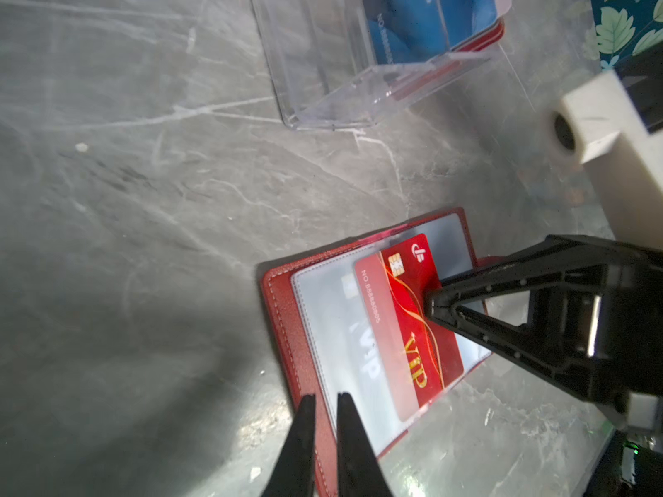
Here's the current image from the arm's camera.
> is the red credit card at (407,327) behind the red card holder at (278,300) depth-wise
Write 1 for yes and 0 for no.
1
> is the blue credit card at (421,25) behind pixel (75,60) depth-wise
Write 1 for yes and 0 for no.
1
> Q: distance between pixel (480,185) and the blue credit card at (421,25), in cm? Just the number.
14.2
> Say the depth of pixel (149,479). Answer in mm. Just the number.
99
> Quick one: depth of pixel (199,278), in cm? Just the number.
11.5
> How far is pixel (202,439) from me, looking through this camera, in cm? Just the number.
10.9
